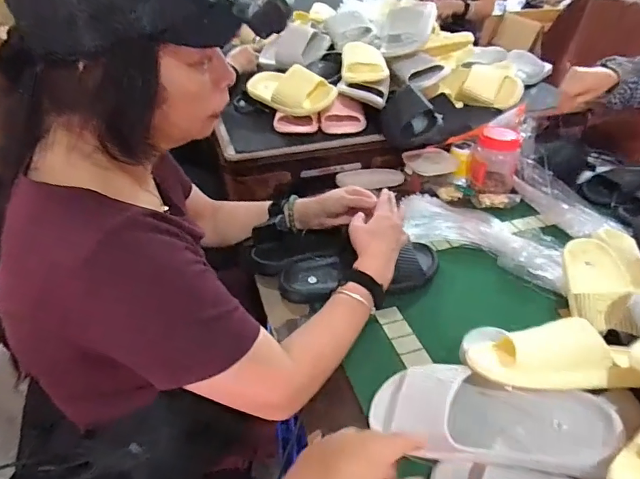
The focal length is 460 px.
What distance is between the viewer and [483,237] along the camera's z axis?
31.63 inches

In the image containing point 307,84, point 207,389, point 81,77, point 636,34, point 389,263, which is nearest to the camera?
point 81,77

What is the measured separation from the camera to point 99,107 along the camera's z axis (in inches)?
18.05

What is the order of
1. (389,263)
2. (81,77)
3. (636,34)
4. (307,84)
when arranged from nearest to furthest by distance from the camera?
1. (81,77)
2. (389,263)
3. (307,84)
4. (636,34)

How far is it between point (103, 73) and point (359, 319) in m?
0.413

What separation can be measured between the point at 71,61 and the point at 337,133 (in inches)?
25.38

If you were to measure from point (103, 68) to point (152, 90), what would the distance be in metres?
0.051

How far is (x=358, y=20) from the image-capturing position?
1099 mm

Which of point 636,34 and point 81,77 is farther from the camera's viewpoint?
point 636,34

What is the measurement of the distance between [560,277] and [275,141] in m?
0.626

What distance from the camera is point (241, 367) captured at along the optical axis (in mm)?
523

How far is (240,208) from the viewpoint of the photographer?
863mm

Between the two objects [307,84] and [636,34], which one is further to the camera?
[636,34]

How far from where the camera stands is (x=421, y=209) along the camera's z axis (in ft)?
2.914

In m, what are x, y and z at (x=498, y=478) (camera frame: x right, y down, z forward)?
(0.179, 0.241, 0.458)

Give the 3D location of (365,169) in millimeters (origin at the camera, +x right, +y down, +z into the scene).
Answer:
(103, -157, 1025)

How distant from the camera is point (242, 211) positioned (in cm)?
86.7

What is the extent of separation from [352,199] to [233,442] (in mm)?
415

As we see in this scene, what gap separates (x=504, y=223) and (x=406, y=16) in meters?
0.566

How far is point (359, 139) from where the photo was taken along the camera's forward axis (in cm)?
101.6

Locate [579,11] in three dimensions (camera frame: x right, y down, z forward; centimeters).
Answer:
(86.0, -75.4, 151.0)

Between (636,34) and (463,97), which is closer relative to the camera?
(463,97)

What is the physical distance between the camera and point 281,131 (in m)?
1.020
